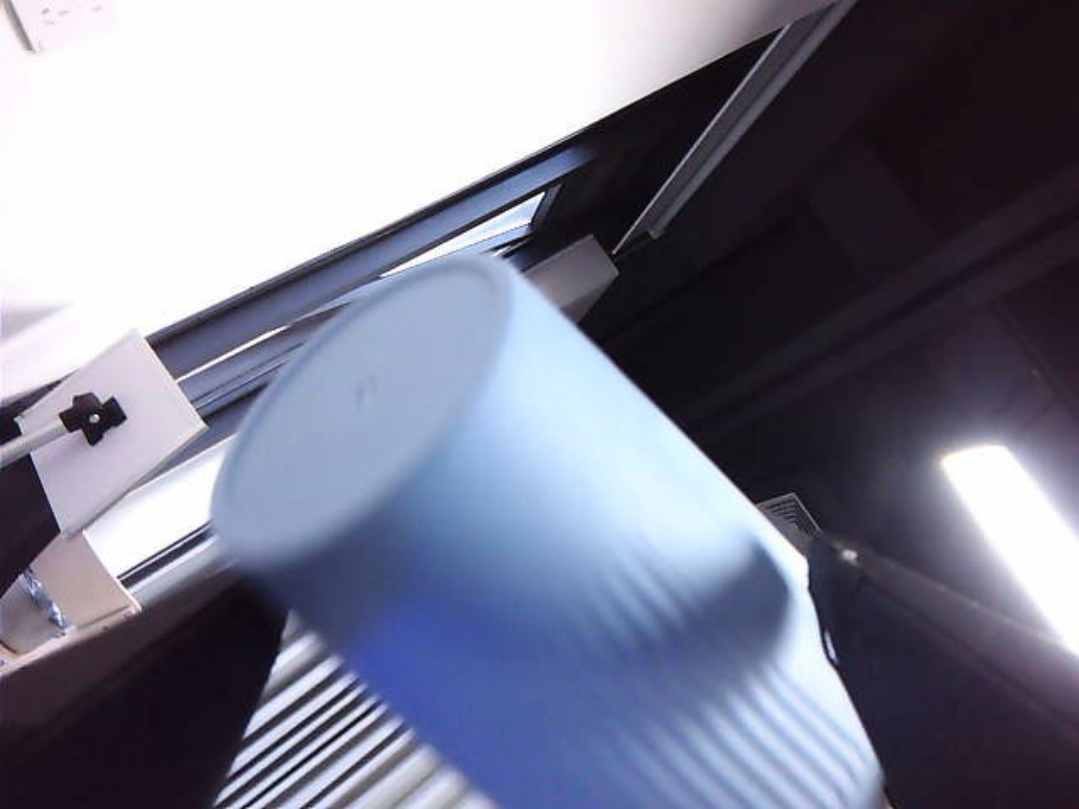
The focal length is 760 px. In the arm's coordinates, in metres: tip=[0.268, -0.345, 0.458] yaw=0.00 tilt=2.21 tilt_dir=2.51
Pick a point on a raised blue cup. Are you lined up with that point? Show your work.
Raised blue cup: pixel (504, 541)
Going straight down, the gripper lands at: (393, 691)
Offset right in the picture ~ 0.005 m
Offset up in the picture ~ -0.028 m (as if seen from straight overhead; perspective puts the point's pixel above the landing spot)
Picture right, in the arm's axes = (cos(yaw), sin(yaw)) = (cos(0.00), sin(0.00)) = (1.000, 0.000)
Picture up, in the arm's axes = (-sin(yaw), cos(yaw)) = (0.000, 1.000)
Move = offset right * picture right + offset up * picture up = 0.005 * (1.000, 0.000) + (-0.028) * (0.000, 1.000) = (0.005, -0.028) m
New position = tip + move = (0.268, -0.345) + (0.005, -0.028) = (0.273, -0.373) m
Length of the move = sqrt(0.005**2 + (-0.028)**2) = 0.028 m
Lined up (within 0.02 m)? 0.028 >= 0.02, so no
